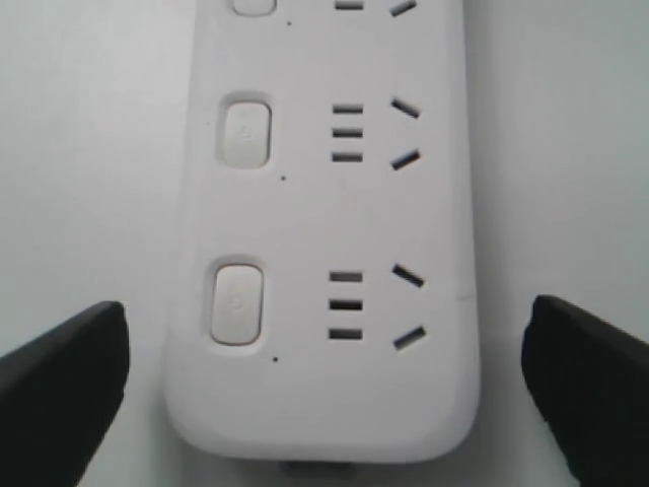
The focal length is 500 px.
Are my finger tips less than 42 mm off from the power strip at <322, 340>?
Yes.
